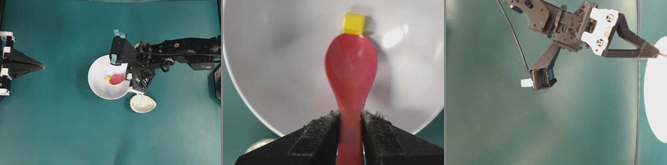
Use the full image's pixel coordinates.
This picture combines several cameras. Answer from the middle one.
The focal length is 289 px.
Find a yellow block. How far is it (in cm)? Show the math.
Location: (354, 22)
Edges: (343, 22), (364, 25)
Size in the image = sqrt((364 - 343)^2 + (25 - 22)^2) = 21 px
True size ≈ 1.5 cm
Distance from the camera = focal length * true size / size in the image = 289 * 1.5 / 21 = 20.6 cm
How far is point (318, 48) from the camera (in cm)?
22.6
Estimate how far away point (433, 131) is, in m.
0.24
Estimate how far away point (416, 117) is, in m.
0.19
